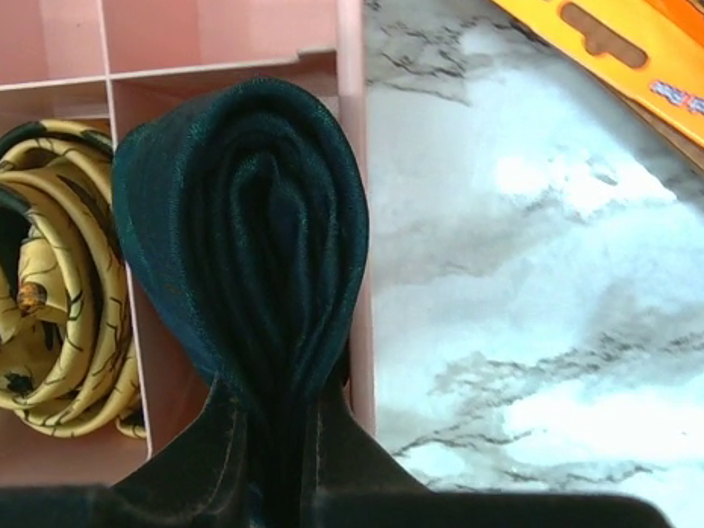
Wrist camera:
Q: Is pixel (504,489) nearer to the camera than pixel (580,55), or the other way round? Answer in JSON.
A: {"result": "pixel (580,55)"}
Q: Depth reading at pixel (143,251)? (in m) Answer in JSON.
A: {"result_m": 0.121}
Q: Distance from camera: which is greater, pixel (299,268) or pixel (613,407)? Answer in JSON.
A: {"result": "pixel (613,407)"}
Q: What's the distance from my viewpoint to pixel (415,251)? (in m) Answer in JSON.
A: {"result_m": 0.210}
